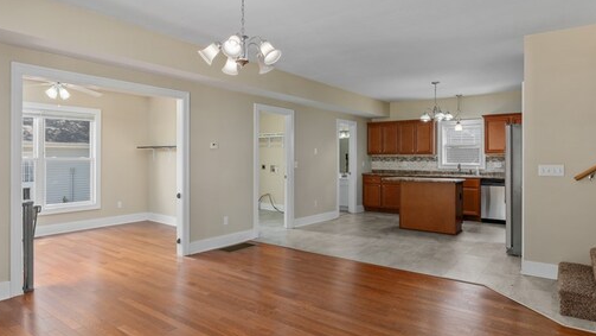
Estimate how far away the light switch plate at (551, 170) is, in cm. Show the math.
Endpoints: (537, 170), (564, 170)
Actual size ≈ 28.6 cm
Size in the image = 564 − 537 = 27 px
Focal length ≈ 380 px
Depth = focal length × actual size / size in the image = 380 × 28.6 / 27 = 402.5 cm
